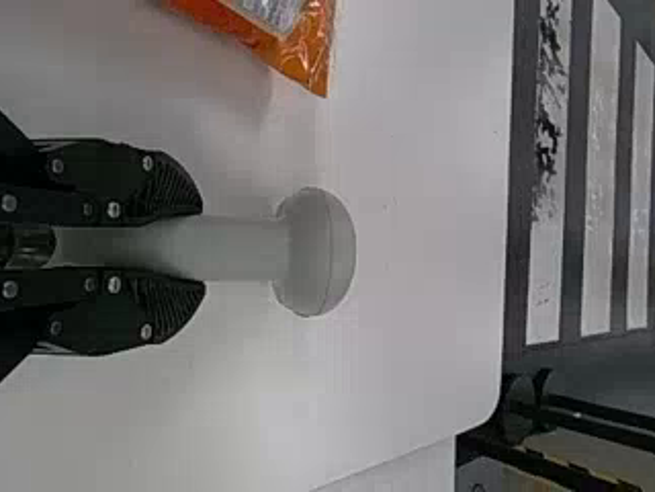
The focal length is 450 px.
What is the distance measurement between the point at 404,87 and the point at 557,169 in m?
2.35

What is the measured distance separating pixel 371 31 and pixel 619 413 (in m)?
2.38

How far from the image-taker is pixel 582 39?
103.63 inches

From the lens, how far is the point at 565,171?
8.131 ft

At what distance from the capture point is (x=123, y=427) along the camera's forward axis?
0.774ft

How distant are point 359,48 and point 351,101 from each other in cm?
4.5

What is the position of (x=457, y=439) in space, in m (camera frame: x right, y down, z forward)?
(0.414, 0.615, 1.398)

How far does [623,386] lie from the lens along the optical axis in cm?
321.3

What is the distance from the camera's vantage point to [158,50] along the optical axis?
0.24 metres

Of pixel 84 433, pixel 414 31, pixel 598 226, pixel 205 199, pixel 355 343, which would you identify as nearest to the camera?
pixel 84 433

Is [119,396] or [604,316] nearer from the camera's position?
[119,396]

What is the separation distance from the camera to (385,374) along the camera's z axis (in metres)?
0.37

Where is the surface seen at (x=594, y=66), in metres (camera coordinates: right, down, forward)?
(1.715, -1.152, 2.775)

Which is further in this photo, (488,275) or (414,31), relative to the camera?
(488,275)

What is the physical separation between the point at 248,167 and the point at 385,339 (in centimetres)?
18.4

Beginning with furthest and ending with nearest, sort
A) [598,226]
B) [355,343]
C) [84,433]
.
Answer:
[598,226], [355,343], [84,433]

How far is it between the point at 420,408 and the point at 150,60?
0.35 m

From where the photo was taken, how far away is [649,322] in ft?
12.04

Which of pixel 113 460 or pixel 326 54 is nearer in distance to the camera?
pixel 113 460

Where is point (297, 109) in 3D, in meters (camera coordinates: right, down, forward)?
(-0.020, -0.095, 0.310)

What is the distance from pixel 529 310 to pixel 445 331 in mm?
1990

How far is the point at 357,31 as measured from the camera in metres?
0.35

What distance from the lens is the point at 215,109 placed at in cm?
26.8
